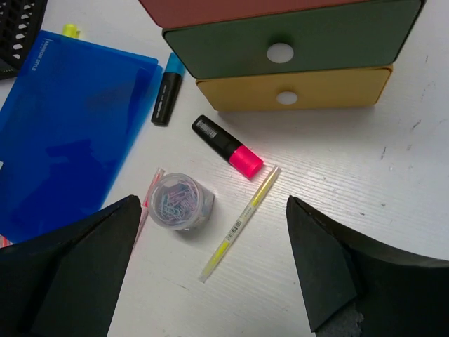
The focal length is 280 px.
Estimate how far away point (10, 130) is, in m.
0.439
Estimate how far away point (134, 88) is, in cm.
40.6
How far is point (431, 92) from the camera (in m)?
0.289
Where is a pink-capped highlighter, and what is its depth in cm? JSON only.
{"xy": [236, 154], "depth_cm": 31.9}
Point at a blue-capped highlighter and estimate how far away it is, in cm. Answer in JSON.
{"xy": [172, 78], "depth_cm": 37.7}
